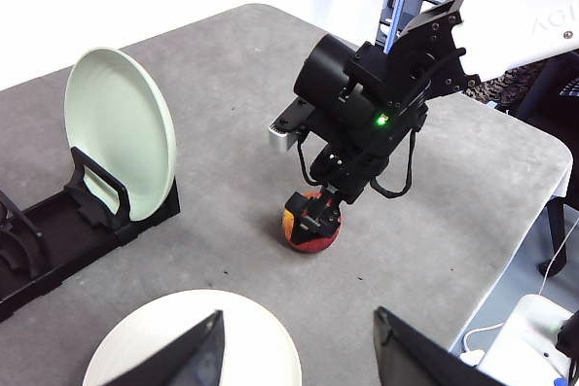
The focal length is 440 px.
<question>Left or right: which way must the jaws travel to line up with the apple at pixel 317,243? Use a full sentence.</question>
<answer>To grasp the apple at pixel 317,243, the jaws have to slide right.</answer>
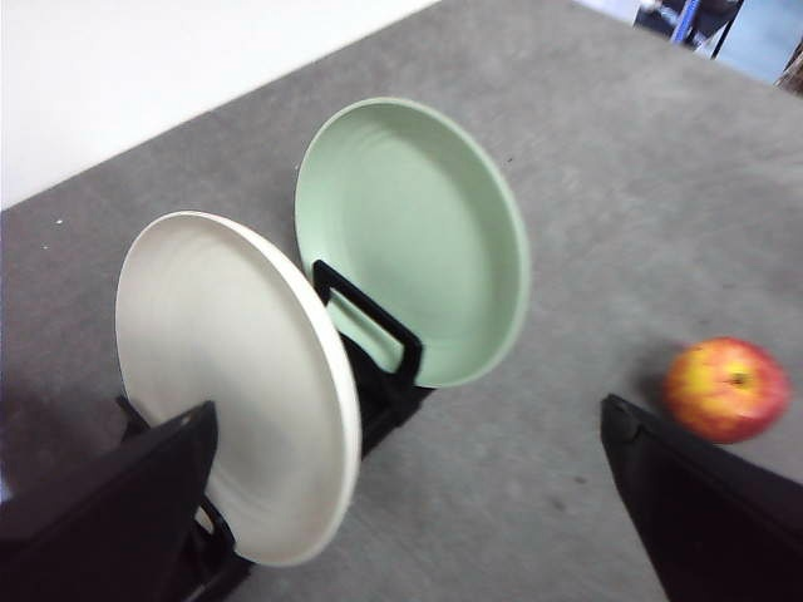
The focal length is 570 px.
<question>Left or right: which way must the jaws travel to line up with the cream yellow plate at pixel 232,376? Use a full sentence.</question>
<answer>To grasp the cream yellow plate at pixel 232,376, the jaws have to slide left.</answer>
